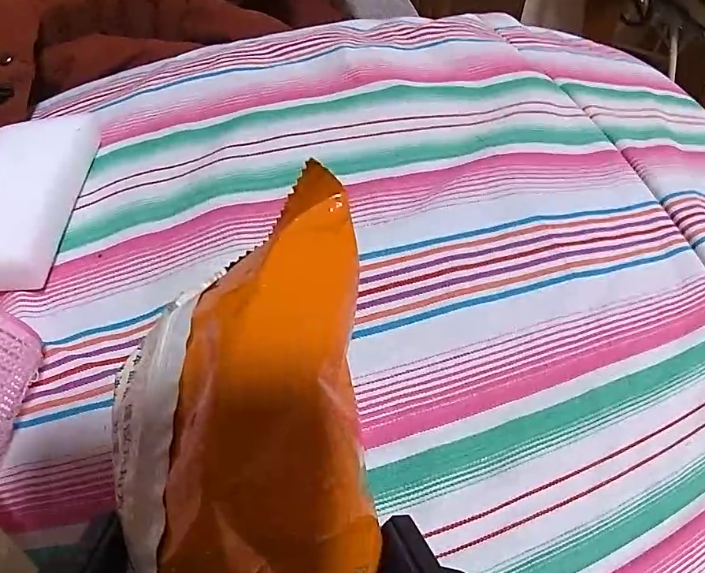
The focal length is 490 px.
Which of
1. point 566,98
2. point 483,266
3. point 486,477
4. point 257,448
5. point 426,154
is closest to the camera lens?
point 257,448

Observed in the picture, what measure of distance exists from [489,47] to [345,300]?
27.1 centimetres

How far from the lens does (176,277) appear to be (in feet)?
0.568

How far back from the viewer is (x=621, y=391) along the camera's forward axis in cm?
16.3

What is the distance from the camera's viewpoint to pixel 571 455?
0.482 ft

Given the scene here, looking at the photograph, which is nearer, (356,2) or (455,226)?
(455,226)

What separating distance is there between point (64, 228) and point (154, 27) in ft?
0.695

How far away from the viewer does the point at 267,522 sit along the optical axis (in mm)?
75

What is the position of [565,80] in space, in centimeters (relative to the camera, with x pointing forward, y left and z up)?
(28.4, -14.7, 14.3)

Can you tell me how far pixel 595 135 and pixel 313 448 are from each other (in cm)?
25.9

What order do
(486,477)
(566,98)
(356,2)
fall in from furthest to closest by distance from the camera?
1. (356,2)
2. (566,98)
3. (486,477)

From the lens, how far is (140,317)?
6.43 inches

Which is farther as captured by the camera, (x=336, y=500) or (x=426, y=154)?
(x=426, y=154)

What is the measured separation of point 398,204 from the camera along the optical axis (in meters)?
0.202

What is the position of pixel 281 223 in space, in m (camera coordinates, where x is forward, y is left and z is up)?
(0.102, 0.015, 0.013)

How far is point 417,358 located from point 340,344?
0.236ft

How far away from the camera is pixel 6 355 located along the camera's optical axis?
0.130m

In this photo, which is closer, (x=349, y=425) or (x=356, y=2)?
(x=349, y=425)

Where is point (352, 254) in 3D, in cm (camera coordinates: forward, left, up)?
(10.8, 0.0, 0.7)

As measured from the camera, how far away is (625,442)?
0.497 ft

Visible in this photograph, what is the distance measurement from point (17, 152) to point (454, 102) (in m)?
0.219

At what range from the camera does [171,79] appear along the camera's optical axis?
250 mm

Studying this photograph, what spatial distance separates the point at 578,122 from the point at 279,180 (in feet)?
0.603
